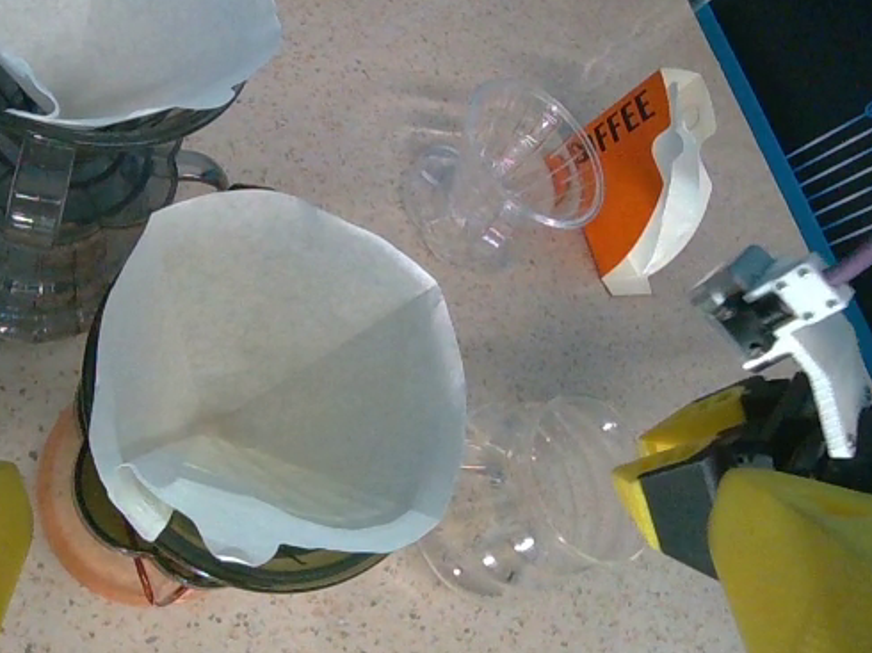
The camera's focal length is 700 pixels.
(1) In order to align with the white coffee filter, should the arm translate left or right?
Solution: For the white coffee filter, it's left.
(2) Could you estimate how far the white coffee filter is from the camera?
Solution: About 228mm from the camera.
